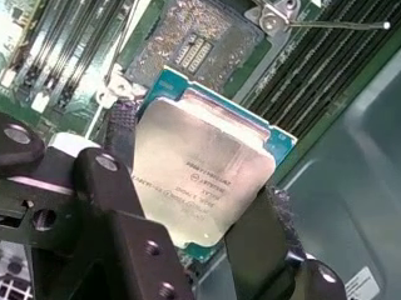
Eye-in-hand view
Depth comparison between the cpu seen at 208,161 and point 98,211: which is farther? the cpu seen at 208,161
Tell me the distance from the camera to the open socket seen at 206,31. 266 millimeters
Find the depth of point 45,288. 99 millimeters
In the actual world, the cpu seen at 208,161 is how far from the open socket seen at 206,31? 136 millimeters
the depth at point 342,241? 239 millimeters
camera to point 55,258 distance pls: 105 millimeters
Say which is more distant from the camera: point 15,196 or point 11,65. point 11,65
